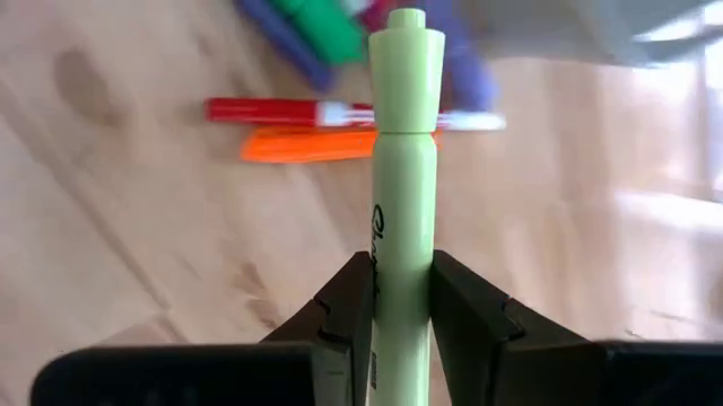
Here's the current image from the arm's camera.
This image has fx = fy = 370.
The depth of the red marker near <338, 113> is 6in.
Taking depth into account, the red marker near <338, 113> and the spot at <14, 63> are 5in apart.
The picture puts the orange marker near <306, 143> at a depth of 6in.
Relative to the camera, the spot at <528, 254> sits at a depth of 9in.
Of the spot at <14, 63> and the spot at <547, 70>, the camera is farther from the spot at <547, 70>.
From where the picture was taken, the spot at <59, 342> is about 7in away.
The camera sees the spot at <51, 134> at a depth of 6in.
In terms of distance to the camera, between the spot at <638, 60> and the spot at <511, 203> the larger belongs to the spot at <511, 203>.
